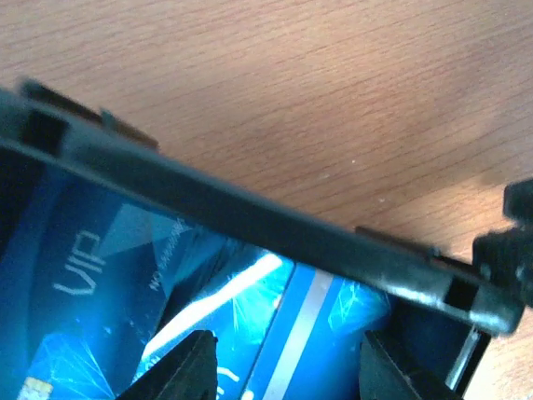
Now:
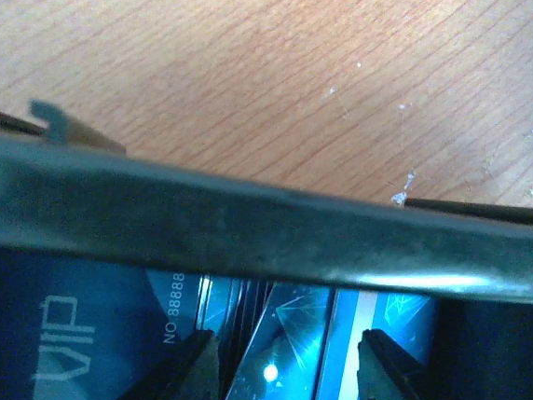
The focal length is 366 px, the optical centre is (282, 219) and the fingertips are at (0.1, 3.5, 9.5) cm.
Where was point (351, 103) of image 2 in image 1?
[340, 188]
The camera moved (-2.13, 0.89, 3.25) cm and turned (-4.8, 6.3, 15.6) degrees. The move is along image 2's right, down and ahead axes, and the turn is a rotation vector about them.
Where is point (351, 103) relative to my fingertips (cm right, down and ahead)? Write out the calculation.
Same point in image 1: (340, 188)
Lens distortion: small
Without the rotation = (340, 188) rotated by (4.8, -6.3, -15.6) degrees = (286, 149)
Disparity in x = 286 − 351 = -65 px
Pixels from centre = 286 − 282 = 4 px
Depth = (focal length × move right − pixels from centre × move ahead) / disparity = (366 × (-2.13) − 4 × 3.25) / (-65) = (-779.58 − 13) / (-65) = -792.58 / (-65) = 12.2 cm
Right of the camera = (x − centre x) × depth / focal length = (351 − 282) × 12.2 / 366 = 2.3 cm
Down from the camera = (y − centre y) × depth / focal length = (103 − 219) × 12.2 / 366 = -3.9 cm
Offset = (right, down, depth) − fingertips = (2.3, -3.9, 12.2) − (0.1, 3.5, 9.5) = (2.2, -7.4, 2.7) cm
Would closing now pinch that exact spot? no
